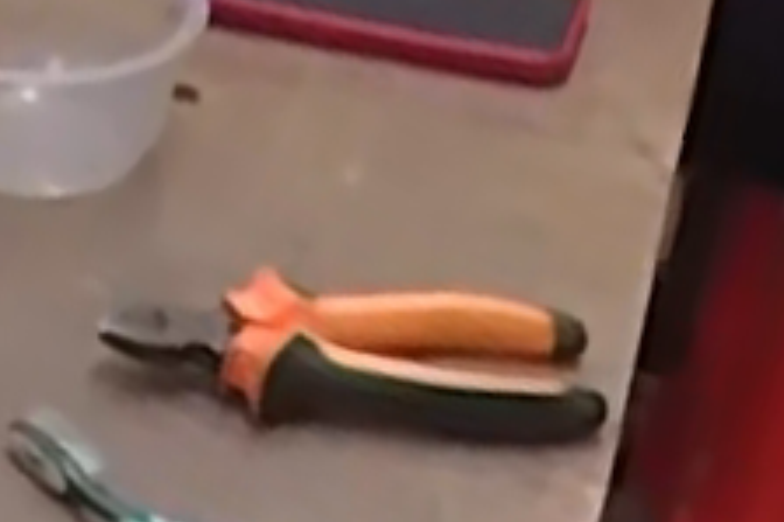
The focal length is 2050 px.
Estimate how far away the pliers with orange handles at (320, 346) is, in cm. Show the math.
Opposite edges: (106, 346), (604, 397)
Real size ≈ 15.7 cm
Apparent size = √((604 − 106)² + (397 − 346)²) = 501 px
Depth = focal length × real size / apparent size = 2050 × 15.7 / 501 = 64.2 cm
